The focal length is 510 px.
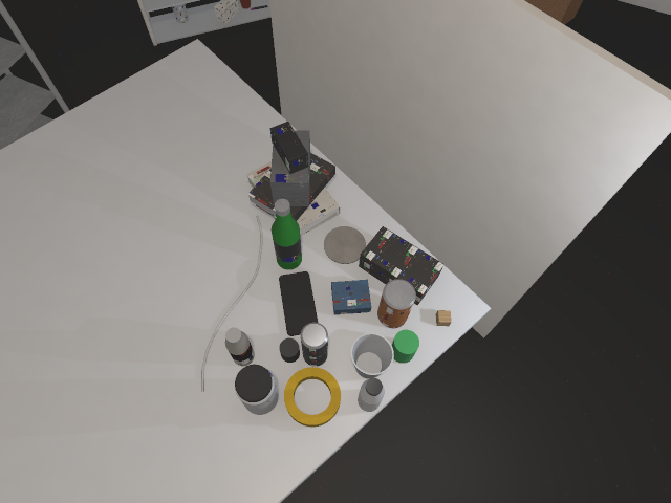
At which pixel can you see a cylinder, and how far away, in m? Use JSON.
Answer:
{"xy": [405, 346], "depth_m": 1.027}

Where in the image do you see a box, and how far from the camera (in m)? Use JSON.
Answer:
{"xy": [289, 147], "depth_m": 1.074}

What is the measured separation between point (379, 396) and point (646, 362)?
1.40 m

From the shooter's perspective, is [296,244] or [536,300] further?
[536,300]

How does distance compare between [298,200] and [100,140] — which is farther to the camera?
[100,140]

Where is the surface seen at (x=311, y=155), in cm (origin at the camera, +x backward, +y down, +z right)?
(-124.6, -23.5, -5.8)

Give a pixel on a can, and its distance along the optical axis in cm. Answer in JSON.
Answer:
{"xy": [395, 303], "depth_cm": 101.2}

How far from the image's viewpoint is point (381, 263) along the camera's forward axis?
1.11m

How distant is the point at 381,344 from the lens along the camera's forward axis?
1039 mm

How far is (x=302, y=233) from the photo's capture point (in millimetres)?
1215

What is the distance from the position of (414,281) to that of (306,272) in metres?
0.24

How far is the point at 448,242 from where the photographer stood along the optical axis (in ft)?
5.55

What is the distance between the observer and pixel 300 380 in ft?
3.40

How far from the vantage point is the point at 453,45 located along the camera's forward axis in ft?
3.78

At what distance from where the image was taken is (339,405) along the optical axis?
1.01 meters

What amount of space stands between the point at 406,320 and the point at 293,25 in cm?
105.1

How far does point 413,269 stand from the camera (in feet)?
3.64

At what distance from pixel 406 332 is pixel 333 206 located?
355 millimetres

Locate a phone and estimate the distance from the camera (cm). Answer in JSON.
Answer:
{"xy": [297, 302], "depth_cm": 113.0}

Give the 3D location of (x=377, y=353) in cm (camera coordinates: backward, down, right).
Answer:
(-107.5, 21.5, 8.9)

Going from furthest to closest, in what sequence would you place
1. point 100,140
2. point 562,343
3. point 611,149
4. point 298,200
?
point 562,343 → point 100,140 → point 298,200 → point 611,149
